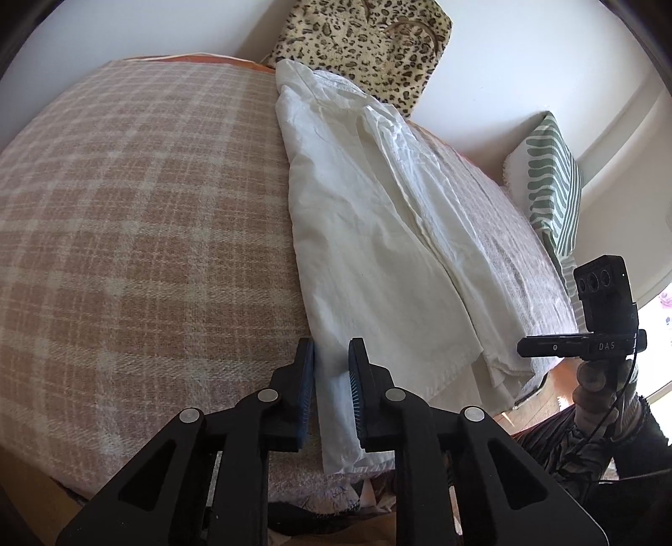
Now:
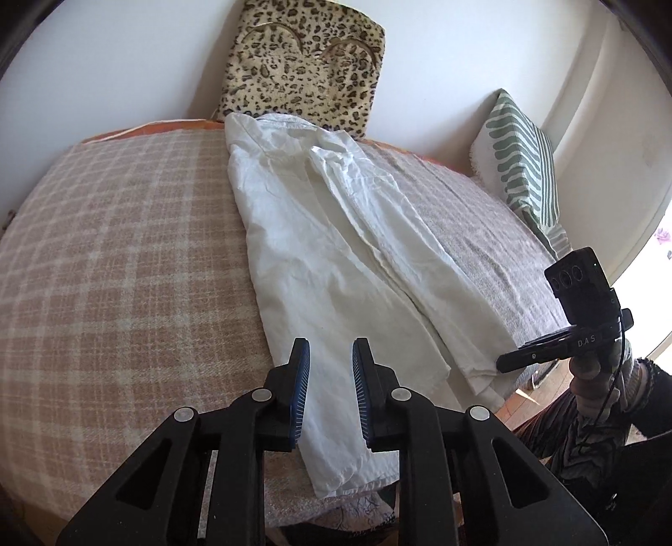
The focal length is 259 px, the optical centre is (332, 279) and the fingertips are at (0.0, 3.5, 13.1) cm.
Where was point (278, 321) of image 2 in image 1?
[317, 255]
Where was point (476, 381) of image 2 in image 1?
[495, 373]
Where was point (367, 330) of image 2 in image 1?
[406, 291]
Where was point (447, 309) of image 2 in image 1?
[477, 295]
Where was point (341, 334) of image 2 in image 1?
[380, 288]
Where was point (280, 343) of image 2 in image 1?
[316, 278]
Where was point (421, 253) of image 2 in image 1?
[458, 234]
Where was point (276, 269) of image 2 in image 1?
[321, 203]
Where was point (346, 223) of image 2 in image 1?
[393, 183]
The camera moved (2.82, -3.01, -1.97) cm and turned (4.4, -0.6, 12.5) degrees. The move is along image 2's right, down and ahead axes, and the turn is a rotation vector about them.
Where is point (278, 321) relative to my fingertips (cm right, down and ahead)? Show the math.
In image 1: (317, 255)
Lens distortion: small
Without the rotation = (317, 255) rotated by (-4.4, 0.6, -12.5) degrees = (317, 278)
Shift in y = 278 − 321 = -43 px
Pixels from centre = 278 − 279 = -1 px
Depth = (focal length × move down − pixels from centre × move ahead) / shift = (259 × (-3.01) − (-1) × (-1.97)) / (-43) = (-779.59 − 1.97) / (-43) = -781.56 / (-43) = 18.2 cm
Right of the camera = (x − centre x) × depth / focal length = (278 − 332) × 18.2 / 259 = -3.8 cm
Down from the camera = (y − centre y) × depth / focal length = (321 − 279) × 18.2 / 259 = 3.0 cm
From the fingertips = (right, down, depth) − fingertips = (-3.8, 3.0, 18.2) − (0.0, 3.5, 13.1) = (-3.8, -0.5, 5.1) cm
Between the fingers? no
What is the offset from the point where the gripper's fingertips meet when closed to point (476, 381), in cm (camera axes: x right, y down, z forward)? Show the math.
In image 1: (495, 373)
Lens distortion: too large to triangulate
Depth by eye ≈ 19.2 cm
Right of the camera ≈ 12.8 cm
Down from the camera ≈ 9.1 cm
From the fingertips = (right, down, depth) − fingertips = (12.8, 9.1, 19.2) − (0.0, 3.5, 13.1) = (12.8, 5.6, 6.1) cm
Between the fingers? no
